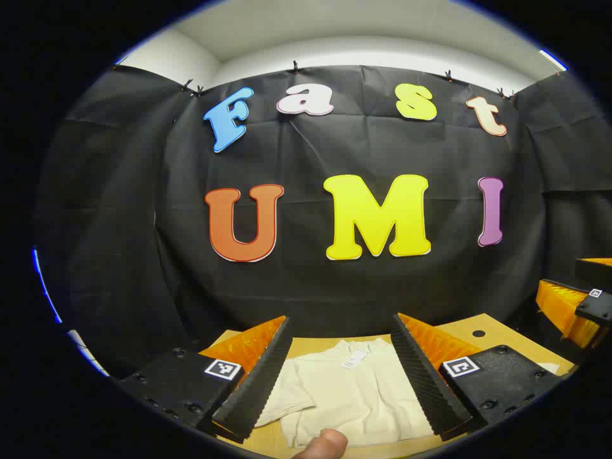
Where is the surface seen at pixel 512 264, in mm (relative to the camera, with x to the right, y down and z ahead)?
(790, 156, 475)

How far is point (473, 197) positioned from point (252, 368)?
78.8cm

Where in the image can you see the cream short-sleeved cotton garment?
(352,398)

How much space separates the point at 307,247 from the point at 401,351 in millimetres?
541

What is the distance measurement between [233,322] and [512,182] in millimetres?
1309

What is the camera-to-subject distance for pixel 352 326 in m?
0.610

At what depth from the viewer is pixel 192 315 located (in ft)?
2.385

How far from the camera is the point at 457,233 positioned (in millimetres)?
554

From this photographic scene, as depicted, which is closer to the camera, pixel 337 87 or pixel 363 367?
pixel 363 367

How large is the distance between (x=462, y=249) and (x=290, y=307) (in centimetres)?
64.1

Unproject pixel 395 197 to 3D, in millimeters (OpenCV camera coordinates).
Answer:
(276, -115, 584)

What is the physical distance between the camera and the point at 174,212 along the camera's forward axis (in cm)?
68.7

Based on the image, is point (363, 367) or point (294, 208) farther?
point (294, 208)

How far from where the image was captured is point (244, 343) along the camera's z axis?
0.101m

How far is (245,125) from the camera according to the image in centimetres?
69.1

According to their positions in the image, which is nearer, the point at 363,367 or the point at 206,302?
the point at 363,367

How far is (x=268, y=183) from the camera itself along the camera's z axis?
0.671 metres

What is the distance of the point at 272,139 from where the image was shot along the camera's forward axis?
673 millimetres
